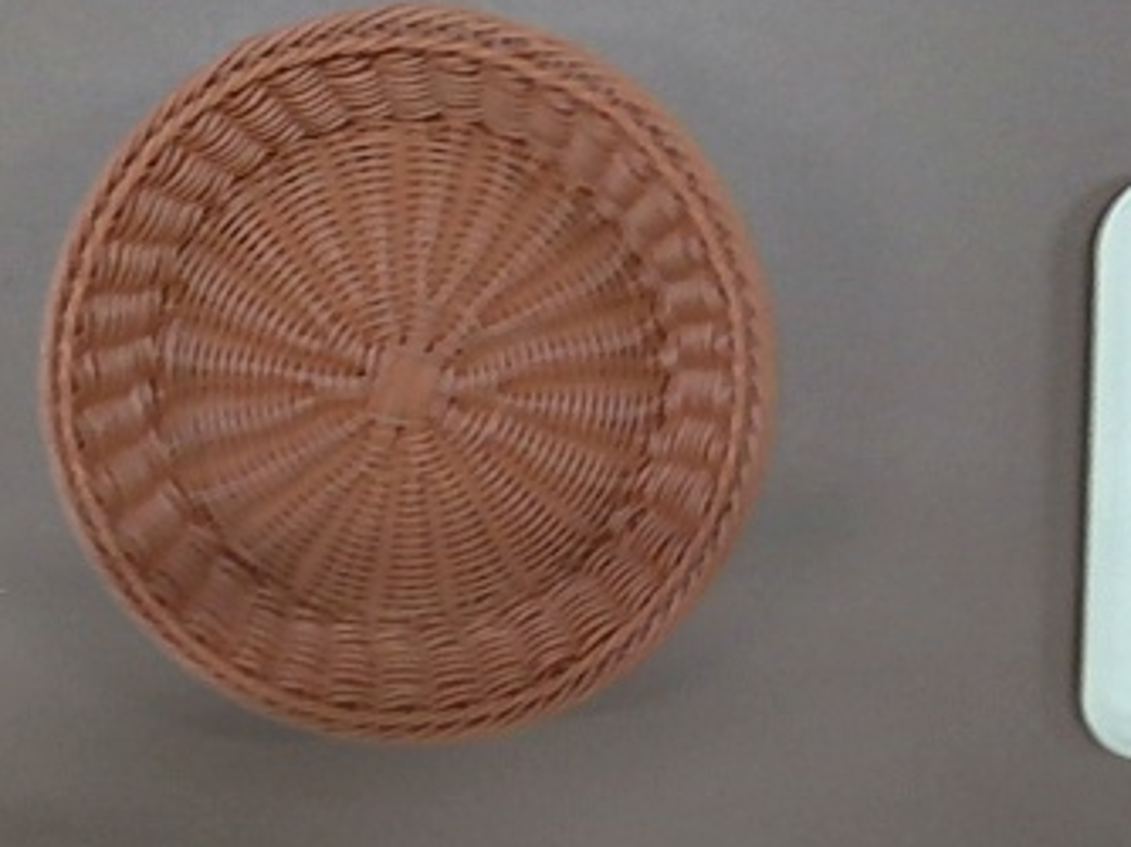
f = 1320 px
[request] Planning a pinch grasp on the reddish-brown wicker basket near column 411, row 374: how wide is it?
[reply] 28.8 centimetres
